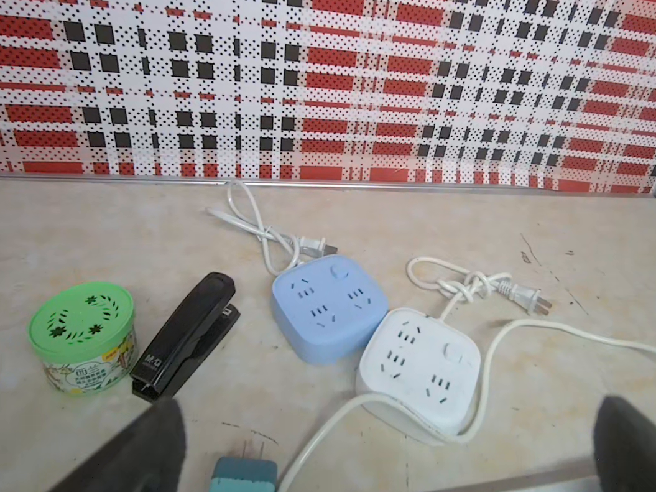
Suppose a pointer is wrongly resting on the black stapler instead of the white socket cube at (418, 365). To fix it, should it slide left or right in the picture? right
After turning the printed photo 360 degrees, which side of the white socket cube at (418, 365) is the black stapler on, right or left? left
